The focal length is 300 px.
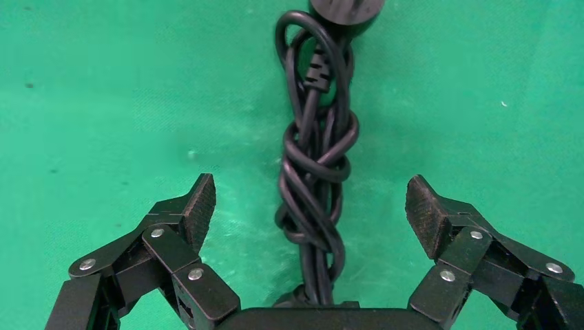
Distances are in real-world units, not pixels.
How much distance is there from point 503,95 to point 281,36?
0.129 meters

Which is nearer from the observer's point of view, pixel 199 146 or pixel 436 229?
pixel 436 229

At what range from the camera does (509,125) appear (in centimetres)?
17.1

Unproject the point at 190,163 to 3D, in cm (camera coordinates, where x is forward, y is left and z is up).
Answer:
(18.8, 6.4, 0.3)

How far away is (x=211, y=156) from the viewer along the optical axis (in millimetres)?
186

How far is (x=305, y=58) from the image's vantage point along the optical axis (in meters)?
0.167

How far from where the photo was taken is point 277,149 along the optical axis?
0.600 feet

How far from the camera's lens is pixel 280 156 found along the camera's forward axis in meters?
0.184

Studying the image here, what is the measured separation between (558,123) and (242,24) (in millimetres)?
189

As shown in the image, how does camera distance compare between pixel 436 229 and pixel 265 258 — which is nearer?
pixel 436 229

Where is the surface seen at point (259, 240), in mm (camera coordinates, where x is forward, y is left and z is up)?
(197, 21, -48)

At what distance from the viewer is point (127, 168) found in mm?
190

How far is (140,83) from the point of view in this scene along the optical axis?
0.179m

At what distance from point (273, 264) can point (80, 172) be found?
139 millimetres

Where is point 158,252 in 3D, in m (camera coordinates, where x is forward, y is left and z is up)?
(0.097, 0.043, -0.027)

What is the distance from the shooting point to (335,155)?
158mm

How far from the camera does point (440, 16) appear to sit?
0.162 metres

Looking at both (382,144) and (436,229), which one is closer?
(436,229)

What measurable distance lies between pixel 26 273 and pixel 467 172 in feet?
0.994

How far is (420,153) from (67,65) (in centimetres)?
21.8

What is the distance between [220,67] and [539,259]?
0.559ft
